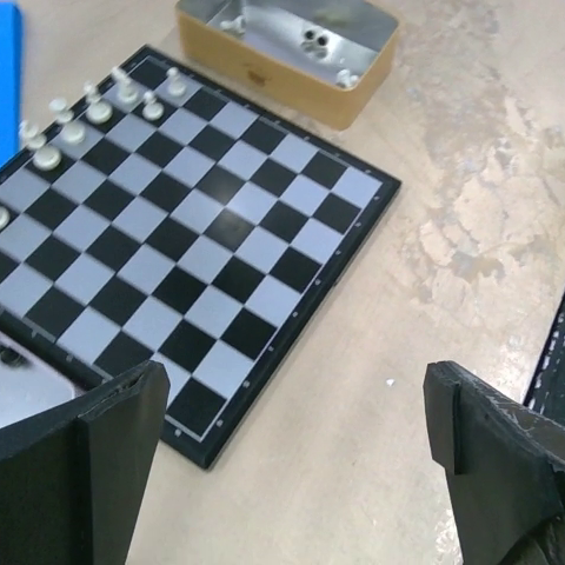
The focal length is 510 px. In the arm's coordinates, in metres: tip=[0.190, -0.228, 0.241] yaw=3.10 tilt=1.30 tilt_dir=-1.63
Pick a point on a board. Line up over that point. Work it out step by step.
Board: at (175, 247)
Spot straight below the gripper: (295, 471)
Offset right in the image ≈ -0.098 m
Offset up in the image ≈ 0.163 m
Image right, in the arm's axes = (cos(yaw), sin(yaw)) = (cos(3.10), sin(3.10)) = (-0.999, 0.042)
Image up, in the arm's axes = (-sin(yaw), cos(yaw)) = (-0.042, -0.999)
Move = offset right × image right + offset up × image up = -0.098 × (-0.999, 0.042) + 0.163 × (-0.042, -0.999) = (0.091, -0.167) m
New position = tip + move = (0.190, -0.228) + (0.091, -0.167) = (0.281, -0.395) m
Length of the move = √(0.091² + (-0.167)²) = 0.190 m
Lined up before moving (within 0.02 m)? 0.190 ≥ 0.02, so no
